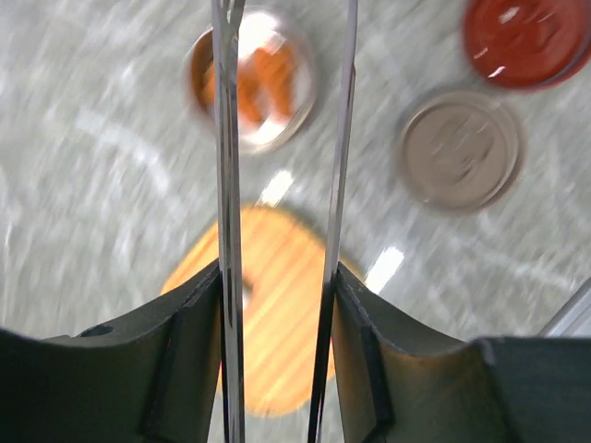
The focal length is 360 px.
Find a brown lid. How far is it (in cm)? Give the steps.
Position in the image: (463, 137)
Edges: (461, 91), (461, 209)
Apparent size = 209 - 91 = 118 px
Actual size ~ 11.2 cm
Depth = focal length * actual size / apparent size = 360 * 11.2 / 118 = 34.2 cm
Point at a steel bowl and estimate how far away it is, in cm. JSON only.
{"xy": [263, 25], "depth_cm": 33.9}
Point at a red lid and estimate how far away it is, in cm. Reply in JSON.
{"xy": [524, 43], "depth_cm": 32.2}
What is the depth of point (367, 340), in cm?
7.4
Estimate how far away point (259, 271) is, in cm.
38.5
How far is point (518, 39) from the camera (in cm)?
32.2
